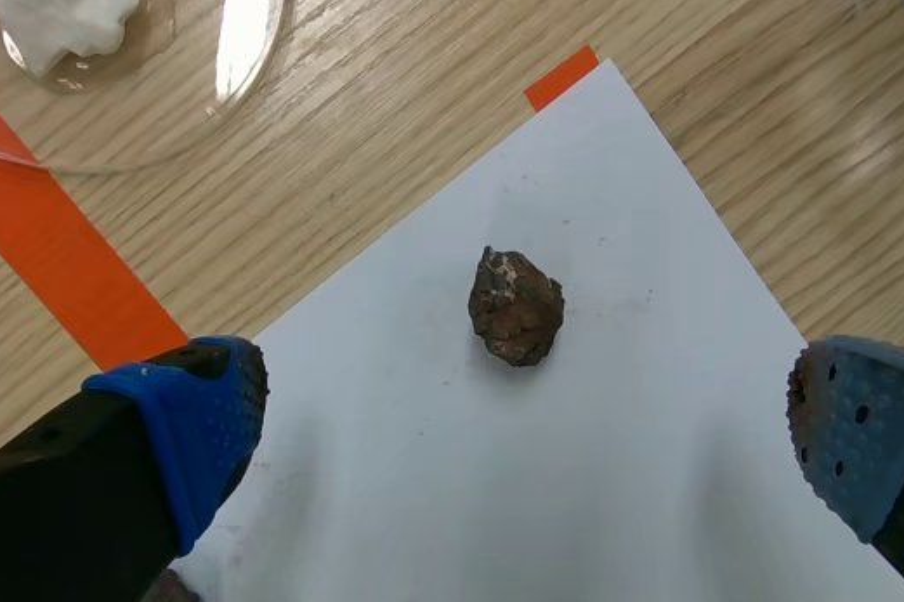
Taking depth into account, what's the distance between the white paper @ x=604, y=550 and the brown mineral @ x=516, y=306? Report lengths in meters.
0.069 meters

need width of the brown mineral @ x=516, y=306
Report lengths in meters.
0.021 meters

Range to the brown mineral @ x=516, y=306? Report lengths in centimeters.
14.1 centimeters

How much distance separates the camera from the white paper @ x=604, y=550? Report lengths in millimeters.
170 millimeters

